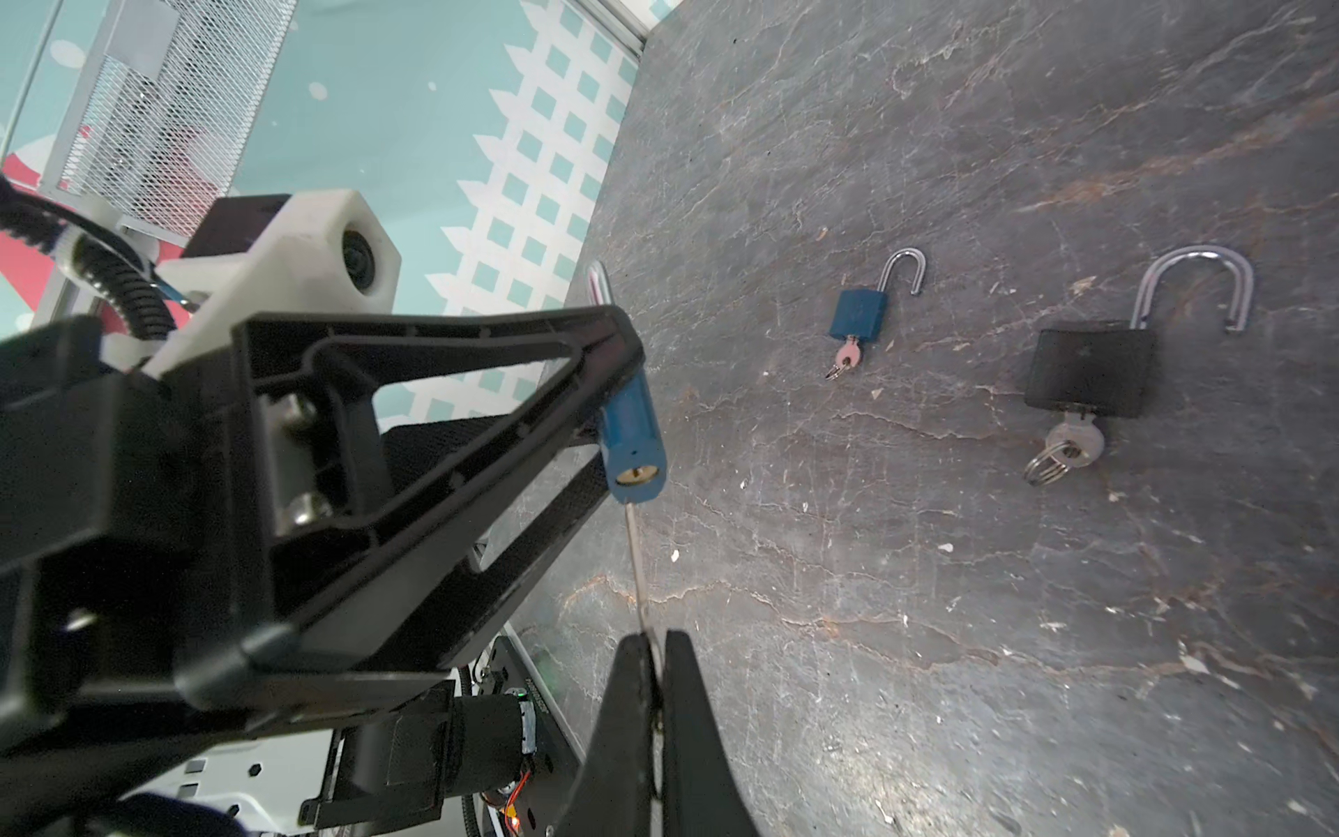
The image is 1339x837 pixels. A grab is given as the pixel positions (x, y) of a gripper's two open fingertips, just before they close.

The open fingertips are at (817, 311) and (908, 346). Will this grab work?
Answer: Yes

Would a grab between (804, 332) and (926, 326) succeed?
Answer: Yes

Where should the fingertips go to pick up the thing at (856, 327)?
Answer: [[822, 328], [899, 333]]

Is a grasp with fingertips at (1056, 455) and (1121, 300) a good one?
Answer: No

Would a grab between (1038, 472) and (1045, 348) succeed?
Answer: No

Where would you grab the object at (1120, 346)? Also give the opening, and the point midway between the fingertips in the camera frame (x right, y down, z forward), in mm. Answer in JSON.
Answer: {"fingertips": [[976, 399], [1235, 400]], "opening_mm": 70, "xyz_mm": [159, 0, 174]}

